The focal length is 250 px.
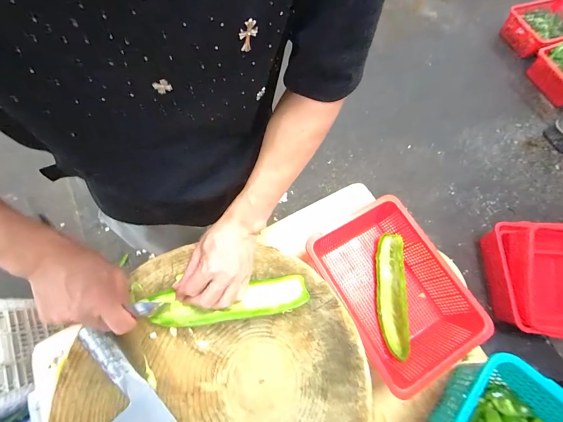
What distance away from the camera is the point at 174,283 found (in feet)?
1.246

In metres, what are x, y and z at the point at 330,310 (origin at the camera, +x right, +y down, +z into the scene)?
(0.074, 0.150, 0.376)

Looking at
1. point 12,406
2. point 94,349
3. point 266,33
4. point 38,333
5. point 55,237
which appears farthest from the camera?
point 38,333

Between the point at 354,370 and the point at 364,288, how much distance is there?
20.7 centimetres

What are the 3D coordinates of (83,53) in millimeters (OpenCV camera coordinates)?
(-144, -115, 181)

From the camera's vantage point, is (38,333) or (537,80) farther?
(537,80)

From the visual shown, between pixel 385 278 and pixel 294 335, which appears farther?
pixel 385 278

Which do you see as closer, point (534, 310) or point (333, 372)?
point (333, 372)

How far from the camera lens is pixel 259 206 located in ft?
1.150

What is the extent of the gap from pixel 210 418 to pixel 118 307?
194 mm

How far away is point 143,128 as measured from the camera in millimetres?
272

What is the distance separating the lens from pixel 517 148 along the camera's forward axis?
60.10 inches

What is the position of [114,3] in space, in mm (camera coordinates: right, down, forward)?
(-107, -134, 160)

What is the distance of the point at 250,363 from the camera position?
1.167ft

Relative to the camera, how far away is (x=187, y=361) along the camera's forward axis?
357mm

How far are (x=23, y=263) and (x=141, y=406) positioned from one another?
22.4 centimetres

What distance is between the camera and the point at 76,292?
0.283 m

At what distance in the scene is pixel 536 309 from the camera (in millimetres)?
1199

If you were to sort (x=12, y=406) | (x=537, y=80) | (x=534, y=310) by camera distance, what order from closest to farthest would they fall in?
(x=12, y=406) < (x=534, y=310) < (x=537, y=80)

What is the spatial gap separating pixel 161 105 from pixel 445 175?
162.0 centimetres

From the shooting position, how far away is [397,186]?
147.4cm

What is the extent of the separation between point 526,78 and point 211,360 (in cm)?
253.2

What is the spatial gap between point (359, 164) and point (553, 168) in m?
1.123
